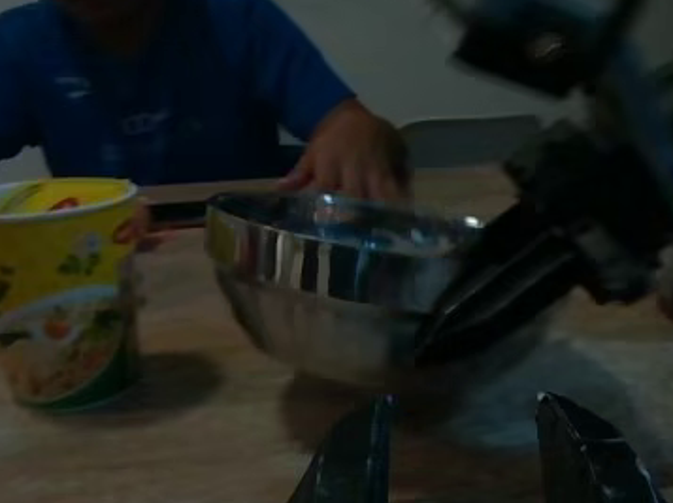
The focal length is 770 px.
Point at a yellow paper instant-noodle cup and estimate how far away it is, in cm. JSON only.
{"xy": [44, 249], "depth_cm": 31.5}
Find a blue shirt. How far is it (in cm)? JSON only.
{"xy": [185, 112], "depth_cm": 89.2}
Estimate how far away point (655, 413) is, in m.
0.360
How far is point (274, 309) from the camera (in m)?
0.290
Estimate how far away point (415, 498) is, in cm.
28.7
